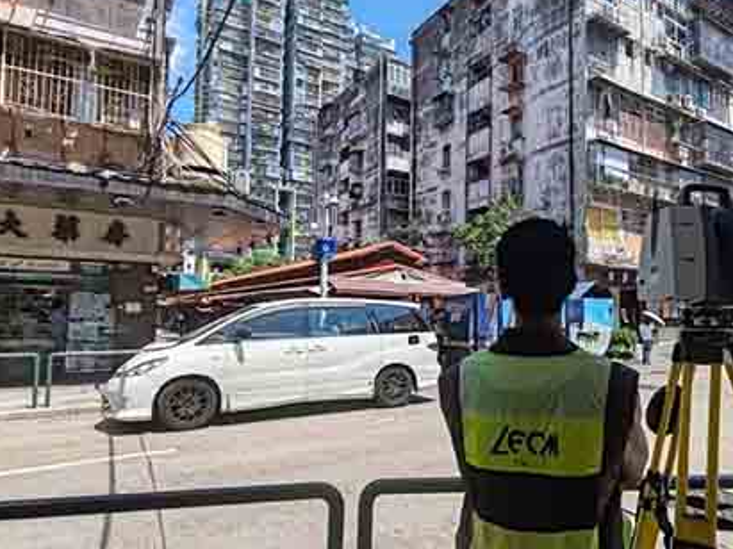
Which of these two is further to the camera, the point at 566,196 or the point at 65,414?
the point at 566,196

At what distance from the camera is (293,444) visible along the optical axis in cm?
648

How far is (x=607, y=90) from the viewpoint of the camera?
24.3 metres

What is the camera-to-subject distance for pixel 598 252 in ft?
80.1

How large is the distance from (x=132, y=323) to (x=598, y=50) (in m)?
21.0

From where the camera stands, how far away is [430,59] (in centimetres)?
3481

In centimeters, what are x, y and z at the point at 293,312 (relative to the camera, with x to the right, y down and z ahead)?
(-93, 52, 813)

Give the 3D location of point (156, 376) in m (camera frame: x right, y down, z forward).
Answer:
(-2.43, 1.22, 7.46)

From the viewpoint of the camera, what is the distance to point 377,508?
4.33 m

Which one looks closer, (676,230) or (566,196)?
(676,230)

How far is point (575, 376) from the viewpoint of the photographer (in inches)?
45.7

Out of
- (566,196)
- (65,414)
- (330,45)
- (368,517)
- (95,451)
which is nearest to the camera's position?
(368,517)

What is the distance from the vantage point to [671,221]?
1615mm

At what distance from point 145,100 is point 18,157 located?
2.75 meters

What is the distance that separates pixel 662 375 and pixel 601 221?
12736 mm

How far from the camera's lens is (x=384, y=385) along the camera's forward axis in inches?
342

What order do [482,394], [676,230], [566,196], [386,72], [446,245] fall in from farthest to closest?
[386,72], [446,245], [566,196], [676,230], [482,394]

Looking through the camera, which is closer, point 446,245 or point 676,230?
point 676,230

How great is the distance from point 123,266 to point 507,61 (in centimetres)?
2173

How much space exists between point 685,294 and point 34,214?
538 inches

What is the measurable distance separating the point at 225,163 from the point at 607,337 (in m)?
13.2

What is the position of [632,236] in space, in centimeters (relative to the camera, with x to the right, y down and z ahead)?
(1182, -171, 2491)

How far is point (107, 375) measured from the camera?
1297 cm
